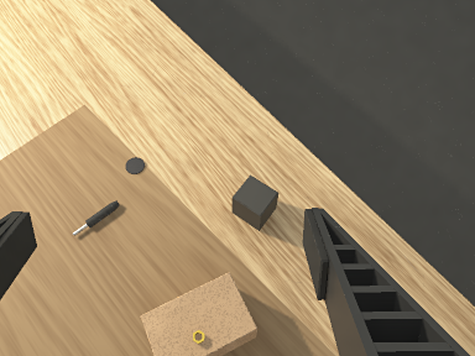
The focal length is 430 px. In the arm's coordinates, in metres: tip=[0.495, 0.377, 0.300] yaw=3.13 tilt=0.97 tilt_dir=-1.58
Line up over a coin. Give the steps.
Coin: at (135, 166)
Where the gripper would land if lowered vertically: (211, 345)
Gap right in the picture ≈ -0.097 m
Gap up in the picture ≈ 0.207 m
Picture right, in the arm's axes = (cos(yaw), sin(yaw)) = (cos(3.13), sin(3.13)) = (-1.000, 0.012)
Picture up, in the arm's axes = (-sin(yaw), cos(yaw)) = (-0.012, -1.000)
Move = gap right × picture right + gap up × picture up = -0.097 × (-1.000, 0.012) + 0.207 × (-0.012, -1.000) = (0.095, -0.208) m
New position = tip + move = (0.495, 0.377) + (0.095, -0.208) = (0.590, 0.169) m
Distance to move = √(0.095² + (-0.208)²) = 0.229 m
Lined up to begin with (within 0.02 m)? 0.229 ≥ 0.02, so no
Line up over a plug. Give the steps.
Plug: at (99, 216)
Where the gripper would land if lowered vertically: (211, 345)
Gap right in the picture ≈ -0.129 m
Gap up in the picture ≈ 0.138 m
Picture right, in the arm's axes = (cos(yaw), sin(yaw)) = (cos(3.13), sin(3.13)) = (-1.000, 0.012)
Picture up, in the arm's axes = (-sin(yaw), cos(yaw)) = (-0.012, -1.000)
Move = gap right × picture right + gap up × picture up = -0.129 × (-1.000, 0.012) + 0.138 × (-0.012, -1.000) = (0.127, -0.140) m
New position = tip + move = (0.495, 0.377) + (0.127, -0.140) = (0.622, 0.237) m
Distance to move = √(0.127² + (-0.140)²) = 0.189 m
Lined up to begin with (within 0.02 m)? 0.189 ≥ 0.02, so no
